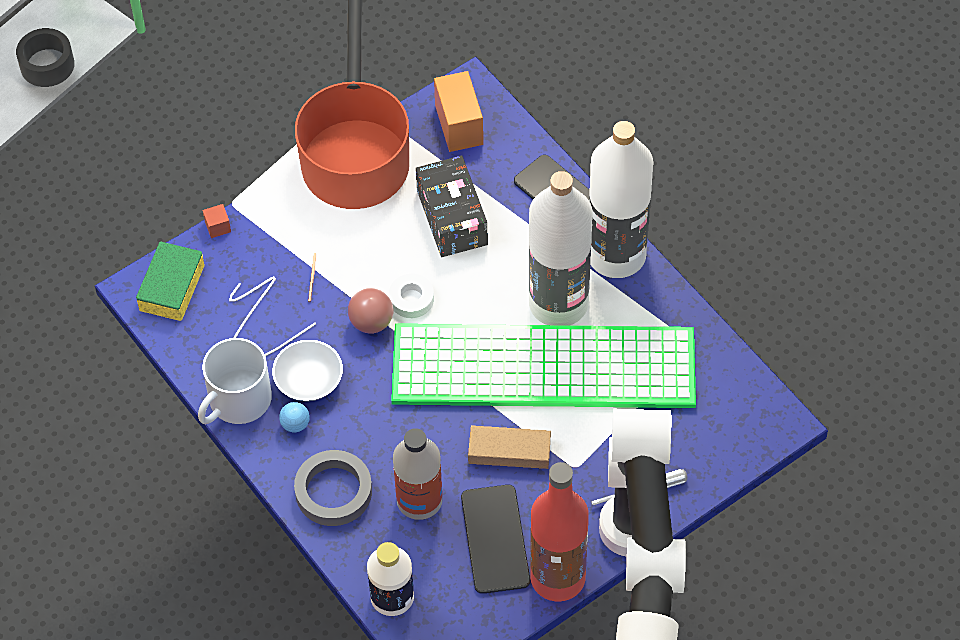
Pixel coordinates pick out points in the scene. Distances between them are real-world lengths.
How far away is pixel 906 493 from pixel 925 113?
802mm

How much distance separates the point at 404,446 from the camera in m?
3.42

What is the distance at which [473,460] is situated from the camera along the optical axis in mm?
3565

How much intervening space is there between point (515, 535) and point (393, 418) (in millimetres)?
258

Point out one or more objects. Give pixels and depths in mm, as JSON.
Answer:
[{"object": "phone", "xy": [495, 539], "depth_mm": 3504}, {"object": "bottle", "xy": [559, 252], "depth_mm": 3523}]

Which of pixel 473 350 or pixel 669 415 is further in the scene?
pixel 473 350

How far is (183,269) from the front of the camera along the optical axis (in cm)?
371.0

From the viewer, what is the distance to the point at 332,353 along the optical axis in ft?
11.96

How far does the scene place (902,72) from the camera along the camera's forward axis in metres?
4.75

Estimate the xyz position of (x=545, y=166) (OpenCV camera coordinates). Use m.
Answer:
(0.099, -0.232, 3.833)

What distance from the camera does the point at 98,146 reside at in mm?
4691

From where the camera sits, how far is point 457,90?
3.83 metres

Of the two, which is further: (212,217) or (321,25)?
(321,25)

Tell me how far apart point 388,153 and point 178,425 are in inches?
30.73

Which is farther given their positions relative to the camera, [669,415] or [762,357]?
[762,357]

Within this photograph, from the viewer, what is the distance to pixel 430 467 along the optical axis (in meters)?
3.43

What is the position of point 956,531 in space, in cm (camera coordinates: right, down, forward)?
(79.9, 35.5, 425.0)

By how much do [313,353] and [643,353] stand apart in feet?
1.56
